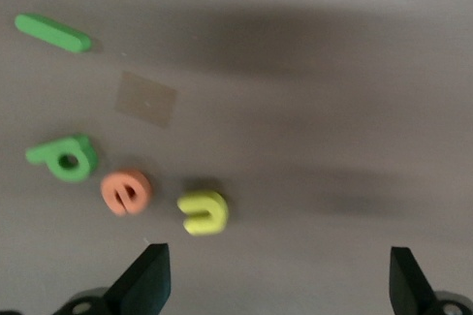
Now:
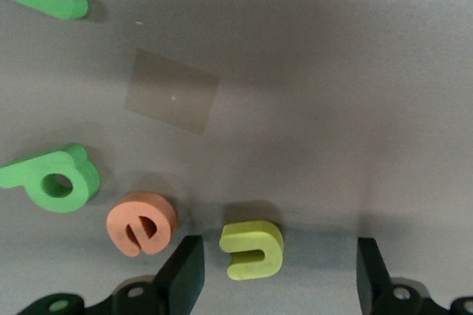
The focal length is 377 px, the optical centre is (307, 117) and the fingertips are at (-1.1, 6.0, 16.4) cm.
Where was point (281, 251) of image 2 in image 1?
[224, 211]
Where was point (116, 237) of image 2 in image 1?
[108, 200]
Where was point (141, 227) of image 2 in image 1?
[125, 193]
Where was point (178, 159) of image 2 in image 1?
[151, 145]
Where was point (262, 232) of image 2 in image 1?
[208, 198]
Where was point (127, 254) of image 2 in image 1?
[116, 213]
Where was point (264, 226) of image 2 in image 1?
[210, 194]
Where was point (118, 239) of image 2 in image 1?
[110, 202]
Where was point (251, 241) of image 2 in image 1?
[200, 205]
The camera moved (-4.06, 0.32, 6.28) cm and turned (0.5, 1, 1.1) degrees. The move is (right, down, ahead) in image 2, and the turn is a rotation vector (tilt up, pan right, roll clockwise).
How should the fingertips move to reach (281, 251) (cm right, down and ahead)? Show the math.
In image 1: (224, 211)
Lens distortion: small
Without the rotation = (224, 211) rotated by (-0.5, -1, -1.1) degrees = (219, 217)
Disparity in x = 219 - 281 = -62 px
Pixels from centre = 219 - 307 = -88 px
Depth = (focal length × move right - pixels from centre × move ahead) / disparity = (377 × (-4.06) - (-88) × 6.28) / (-62) = (-1530.62 - (-552.64)) / (-62) = -977.98 / (-62) = 15.8 cm
Right of the camera = (x - centre x) × depth / focal length = (281 - 307) × 15.8 / 377 = -1.1 cm
Down from the camera = (y - centre y) × depth / focal length = (251 - 117) × 15.8 / 377 = 5.6 cm
Offset = (right, down, depth) - fingertips = (-1.1, 5.6, 15.8) - (-1.1, 6.0, 16.4) = (0.0, -0.4, -0.6) cm
Is that point where the fingertips would close? yes
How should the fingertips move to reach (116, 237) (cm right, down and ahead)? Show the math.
In image 1: (108, 200)
Lens distortion: small
Without the rotation = (108, 200) rotated by (-0.5, -1, -1.1) degrees = (101, 208)
Disparity in y = 208 - 237 = -29 px
Pixels from centre = 208 - 117 = 91 px
Depth = (focal length × move down - pixels from centre × move ahead) / disparity = (377 × 0.32 - 91 × 6.28) / (-29) = (120.64 - 571.48) / (-29) = -450.84 / (-29) = 15.5 cm
Right of the camera = (x - centre x) × depth / focal length = (116 - 307) × 15.5 / 377 = -7.9 cm
Down from the camera = (y - centre y) × depth / focal length = (237 - 117) × 15.5 / 377 = 4.9 cm
Offset = (right, down, depth) - fingertips = (-7.9, 4.9, 15.5) - (-1.1, 6.0, 16.4) = (-6.8, -1.1, -0.9) cm
Is that point where the fingertips would close? no
